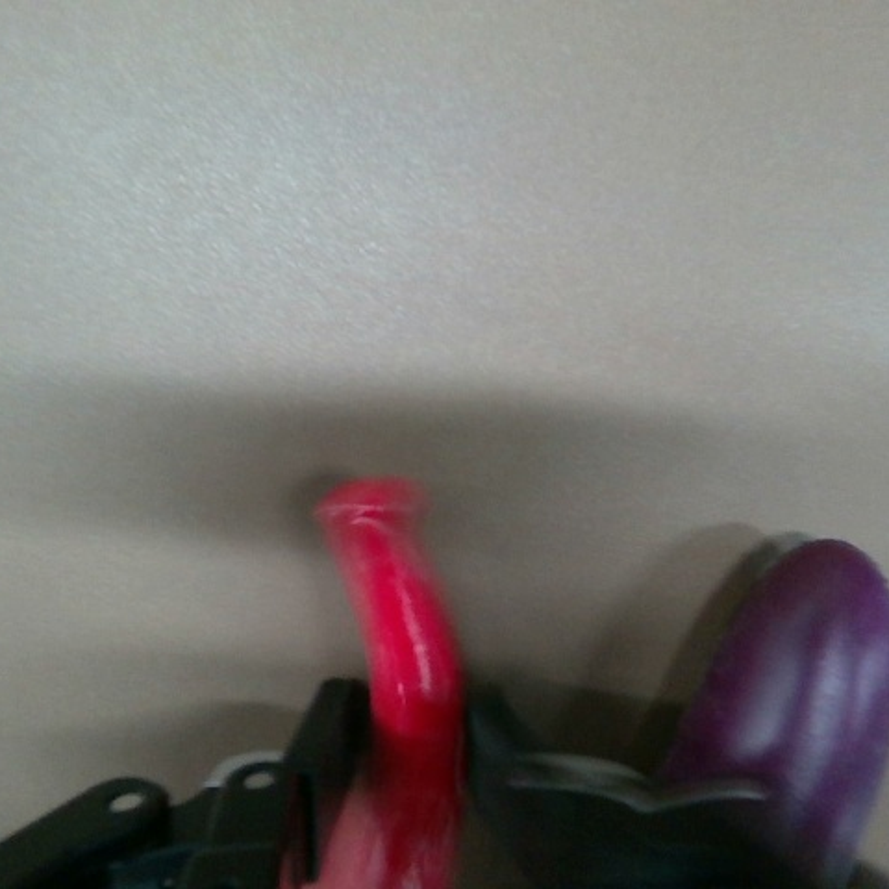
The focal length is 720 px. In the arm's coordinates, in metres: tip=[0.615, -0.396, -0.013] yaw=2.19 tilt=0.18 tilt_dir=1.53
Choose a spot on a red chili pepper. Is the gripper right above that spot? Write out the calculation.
Red chili pepper: at (393, 841)
Spot straight below the gripper: (414, 723)
Offset right in the image: about -0.007 m
Offset up in the image: about -0.006 m
Image right, in the arm's axes = (cos(yaw), sin(yaw)) = (cos(2.19), sin(2.19)) = (-0.580, 0.814)
Image up, in the arm's axes = (-sin(yaw), cos(yaw)) = (-0.814, -0.580)
Move = offset right * image right + offset up * image up = -0.007 * (-0.580, 0.814) + (-0.006) * (-0.814, -0.580) = (0.009, -0.002) m
New position = tip + move = (0.615, -0.396) + (0.009, -0.002) = (0.624, -0.398) m
Length of the move = sqrt(0.009^2 + (-0.002)^2) = 0.009 m
Lined up (within 0.02 m)? 0.009 < 0.02, so yes
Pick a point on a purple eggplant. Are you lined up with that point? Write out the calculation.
Purple eggplant: at (793, 712)
Spot straight below the gripper: (414, 723)
Offset right in the image: about 0.068 m
Offset up in the image: about 0.019 m
Image right, in the arm's axes = (cos(yaw), sin(yaw)) = (cos(2.19), sin(2.19)) = (-0.580, 0.814)
Image up, in the arm's axes = (-sin(yaw), cos(yaw)) = (-0.814, -0.580)
Move = offset right * image right + offset up * image up = 0.068 * (-0.580, 0.814) + 0.019 * (-0.814, -0.580) = (-0.055, 0.044) m
New position = tip + move = (0.615, -0.396) + (-0.055, 0.044) = (0.560, -0.352) m
Length of the move = sqrt((-0.055)^2 + 0.044^2) = 0.070 m
Lined up (within 0.02 m)? 0.070 >= 0.02, so no
